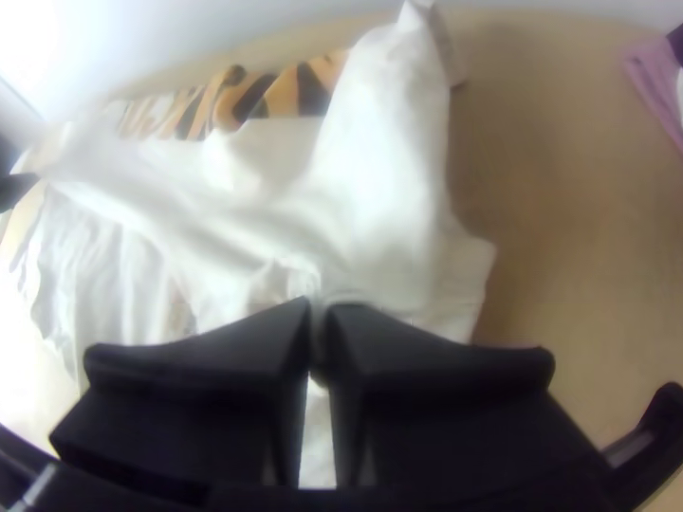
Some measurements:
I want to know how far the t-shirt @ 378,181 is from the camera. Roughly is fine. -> approximately 13cm
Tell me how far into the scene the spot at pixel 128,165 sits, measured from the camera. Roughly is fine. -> approximately 27cm
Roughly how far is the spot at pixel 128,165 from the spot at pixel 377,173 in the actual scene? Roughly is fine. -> approximately 27cm
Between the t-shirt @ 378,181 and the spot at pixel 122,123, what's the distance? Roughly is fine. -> approximately 36cm
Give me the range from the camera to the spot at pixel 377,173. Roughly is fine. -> approximately 13cm
